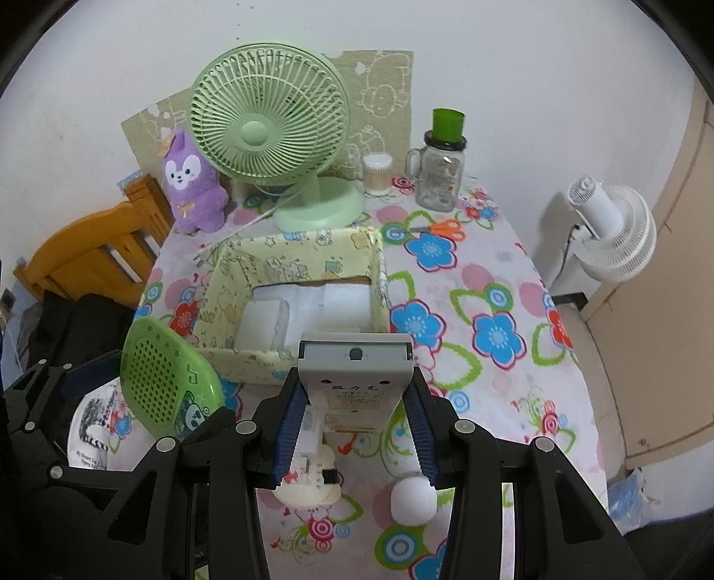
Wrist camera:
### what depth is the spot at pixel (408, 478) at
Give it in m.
~0.233 m

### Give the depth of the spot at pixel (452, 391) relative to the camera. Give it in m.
~0.294 m

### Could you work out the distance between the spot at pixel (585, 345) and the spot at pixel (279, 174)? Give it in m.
~1.499 m

